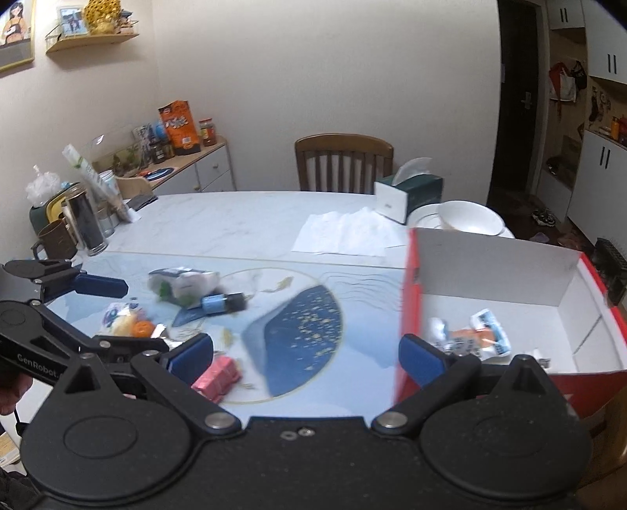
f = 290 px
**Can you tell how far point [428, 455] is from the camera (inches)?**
About 1.6 inches from the camera.

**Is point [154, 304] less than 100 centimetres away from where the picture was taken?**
yes

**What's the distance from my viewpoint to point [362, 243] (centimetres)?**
Close to 52.8 centimetres.

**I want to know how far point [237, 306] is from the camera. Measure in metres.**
About 0.410 metres from the camera.

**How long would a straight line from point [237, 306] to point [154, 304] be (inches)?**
They're about 6.2 inches apart.

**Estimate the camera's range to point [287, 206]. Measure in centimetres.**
I'd estimate 68.7 centimetres.

